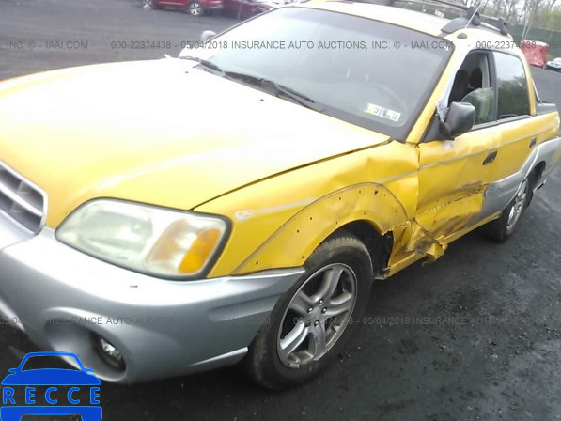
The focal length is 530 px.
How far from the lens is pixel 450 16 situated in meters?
4.30

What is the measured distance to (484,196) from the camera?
3731 mm

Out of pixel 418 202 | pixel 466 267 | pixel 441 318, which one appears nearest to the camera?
pixel 418 202

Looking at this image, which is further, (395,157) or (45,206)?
(395,157)

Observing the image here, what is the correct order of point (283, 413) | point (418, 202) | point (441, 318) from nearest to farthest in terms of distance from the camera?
point (283, 413)
point (418, 202)
point (441, 318)

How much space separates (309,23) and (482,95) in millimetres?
1240

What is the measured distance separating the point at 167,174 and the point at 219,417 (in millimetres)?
1112

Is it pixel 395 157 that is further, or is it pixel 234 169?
pixel 395 157

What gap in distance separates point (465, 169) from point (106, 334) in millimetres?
2331

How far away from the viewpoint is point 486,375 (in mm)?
2984

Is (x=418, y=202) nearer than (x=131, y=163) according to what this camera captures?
No

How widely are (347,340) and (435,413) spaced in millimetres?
556

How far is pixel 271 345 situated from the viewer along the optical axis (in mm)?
2271

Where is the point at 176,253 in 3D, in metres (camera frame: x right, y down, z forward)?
(-0.38, 0.16, 1.93)

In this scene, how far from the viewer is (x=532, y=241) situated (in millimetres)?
5055

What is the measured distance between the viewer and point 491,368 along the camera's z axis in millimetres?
3048

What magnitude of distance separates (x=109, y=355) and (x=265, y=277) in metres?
0.67

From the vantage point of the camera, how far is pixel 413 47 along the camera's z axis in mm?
3220

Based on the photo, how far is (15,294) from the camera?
200cm

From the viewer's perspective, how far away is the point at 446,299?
3709 mm

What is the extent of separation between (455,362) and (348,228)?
3.77ft

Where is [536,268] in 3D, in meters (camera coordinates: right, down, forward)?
(2.17, 0.49, 4.48)

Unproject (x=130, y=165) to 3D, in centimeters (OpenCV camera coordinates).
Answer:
(-59, -18, 209)
